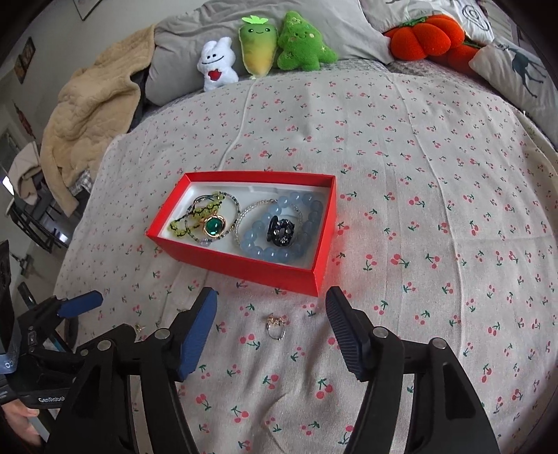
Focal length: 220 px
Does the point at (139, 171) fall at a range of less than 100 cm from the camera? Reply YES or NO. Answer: YES.
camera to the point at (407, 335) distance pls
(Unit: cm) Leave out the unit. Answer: 13.2
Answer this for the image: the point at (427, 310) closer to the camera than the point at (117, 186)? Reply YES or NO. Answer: YES.
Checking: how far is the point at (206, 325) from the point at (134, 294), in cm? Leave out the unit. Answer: 20.0
